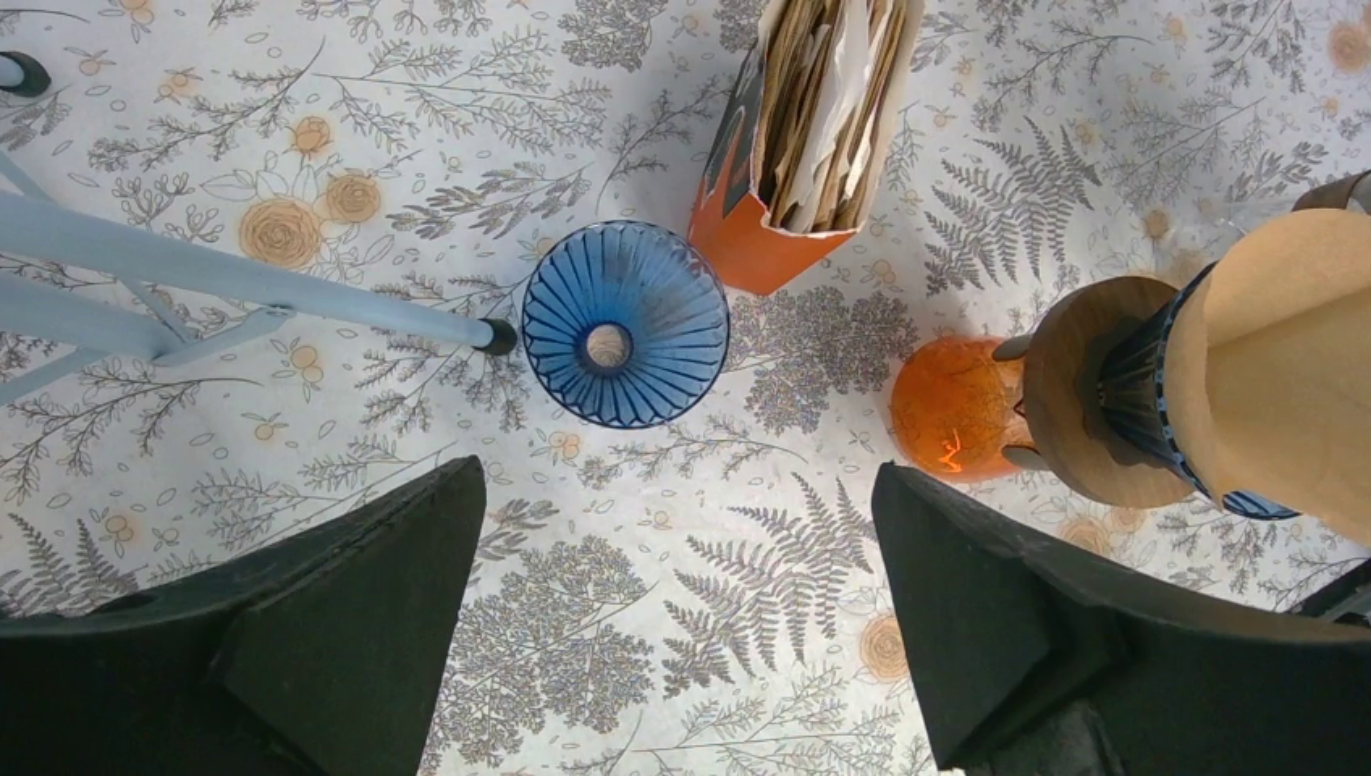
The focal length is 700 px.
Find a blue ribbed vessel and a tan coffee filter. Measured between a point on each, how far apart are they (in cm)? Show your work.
Blue ribbed vessel: pixel (626, 306), depth ≈ 37.4 cm
Tan coffee filter: pixel (1268, 346), depth ≈ 26.2 cm
Gap in the image plane ≈ 25.6 cm
Depth gap = 37.4 - 26.2 = 11.2 cm
Distance = sqrt(gap in the image plane^2 + depth gap^2) = sqrt(25.6^2 + 11.2^2) = 27.9 cm
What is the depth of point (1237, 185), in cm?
49.3
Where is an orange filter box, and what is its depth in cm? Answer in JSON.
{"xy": [759, 254], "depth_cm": 32.7}
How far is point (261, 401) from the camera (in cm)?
35.4
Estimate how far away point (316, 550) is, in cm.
9.4
